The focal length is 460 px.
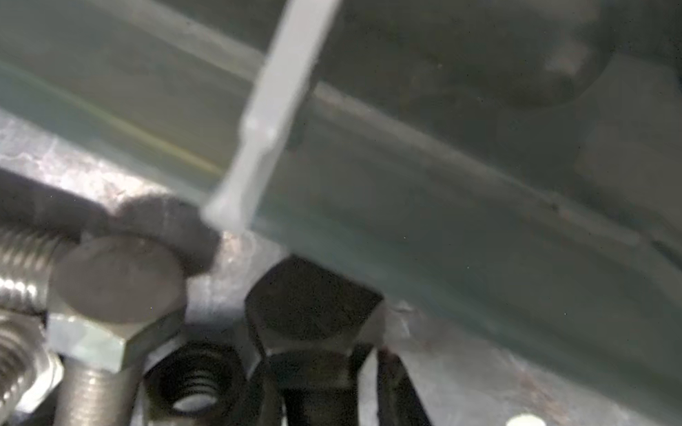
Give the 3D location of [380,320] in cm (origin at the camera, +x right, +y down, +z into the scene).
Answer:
(0.8, 1.9, 9.9)

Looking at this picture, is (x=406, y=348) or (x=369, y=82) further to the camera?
(x=406, y=348)

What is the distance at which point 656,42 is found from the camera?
0.083m

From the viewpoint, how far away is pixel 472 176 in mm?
93

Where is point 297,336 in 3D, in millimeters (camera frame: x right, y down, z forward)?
(-8, 20, 91)

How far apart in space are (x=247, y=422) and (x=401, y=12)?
70 mm

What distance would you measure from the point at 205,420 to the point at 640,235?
0.093m

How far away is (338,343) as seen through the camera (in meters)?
0.090

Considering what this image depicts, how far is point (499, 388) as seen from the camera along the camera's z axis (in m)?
0.117

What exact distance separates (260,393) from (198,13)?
6.5 cm

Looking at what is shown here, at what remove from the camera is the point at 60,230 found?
0.104 m

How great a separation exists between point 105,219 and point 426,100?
0.239 ft

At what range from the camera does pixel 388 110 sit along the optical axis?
0.293 ft

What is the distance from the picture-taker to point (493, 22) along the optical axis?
0.082 m

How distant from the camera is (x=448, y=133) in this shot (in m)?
0.091

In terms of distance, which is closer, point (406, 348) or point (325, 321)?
point (325, 321)
